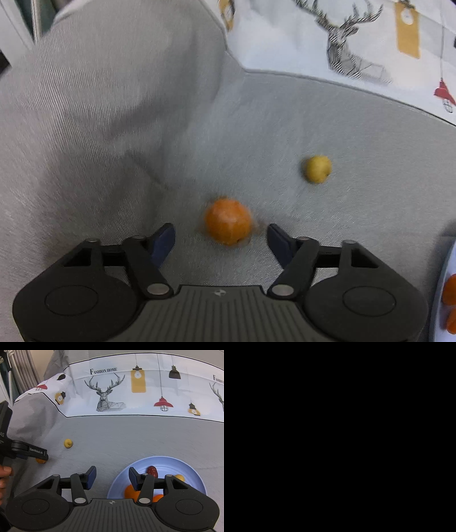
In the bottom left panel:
Operator: What's the z-distance of the fruit-filled blue plate at (191, 469) from the camera?
Robot: Approximately 7 inches.
Operator: dist the fruit-filled blue plate at (191, 469) to pixel (150, 478)?
Robot: Approximately 6 inches.
Operator: Pixel (187, 392) and pixel (138, 531): distance?
Robot: Approximately 20 inches.
Operator: Which is the more distant of pixel (116, 376) and pixel (180, 521)?
Robot: Pixel (116, 376).
Operator: Between pixel (150, 478) and pixel (155, 363), which is further from where the shot was taken?
Robot: Pixel (155, 363).
